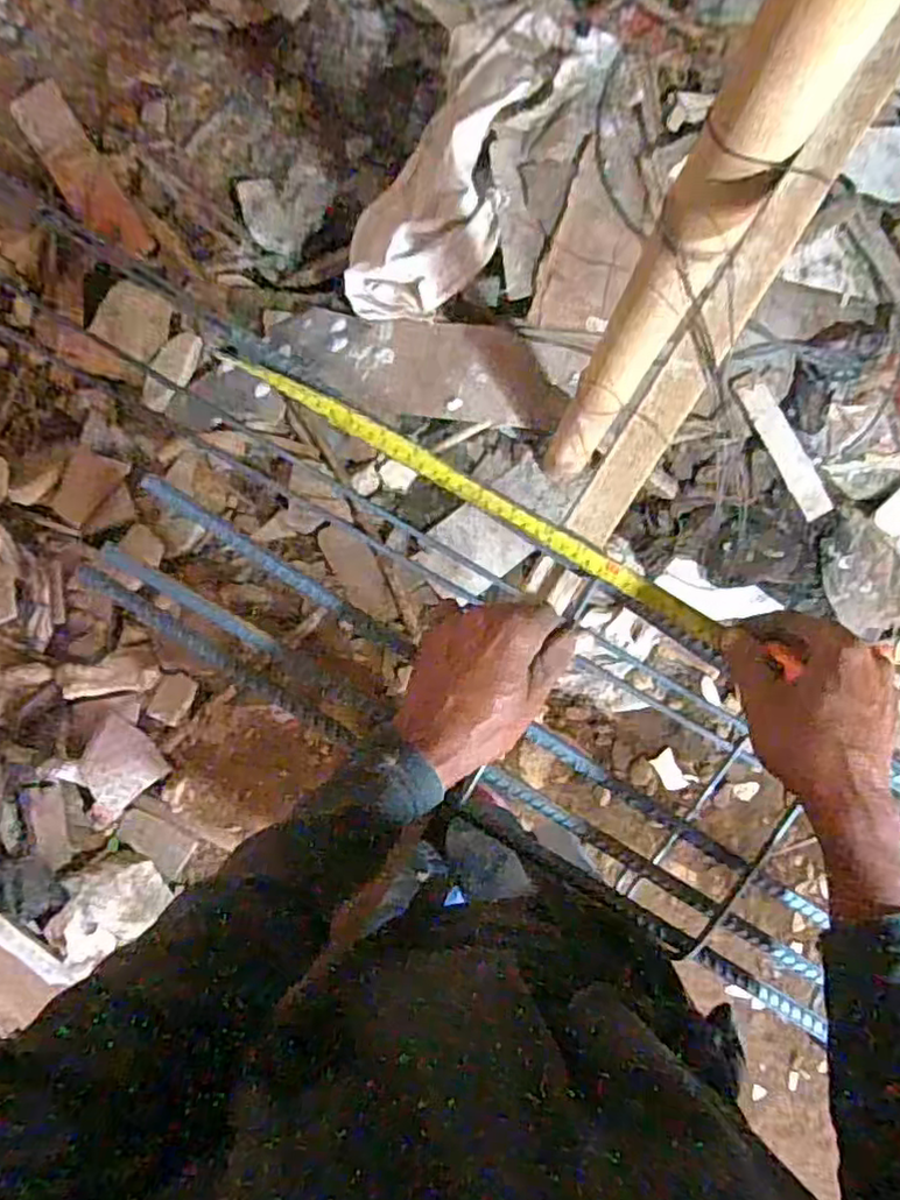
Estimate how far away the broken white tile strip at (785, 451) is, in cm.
126.4
